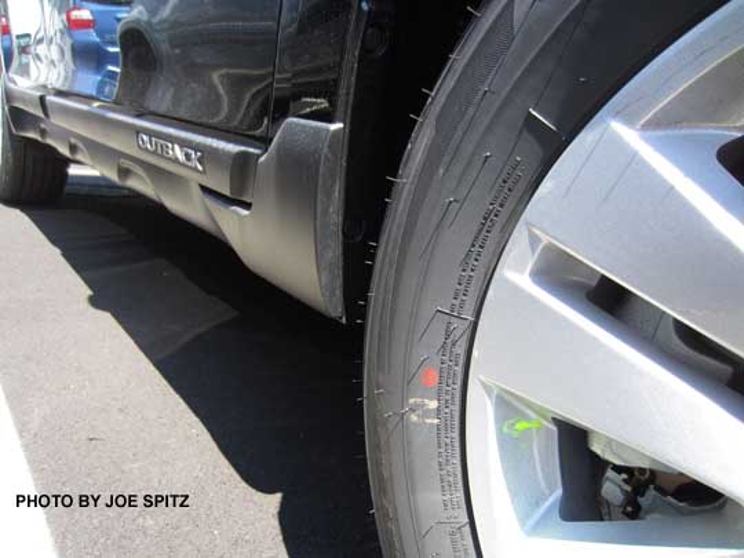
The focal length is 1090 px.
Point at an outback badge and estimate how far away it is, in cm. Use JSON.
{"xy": [171, 150], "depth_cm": 146.8}
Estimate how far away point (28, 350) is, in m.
1.87
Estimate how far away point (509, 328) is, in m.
1.05
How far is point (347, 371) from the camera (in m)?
1.84
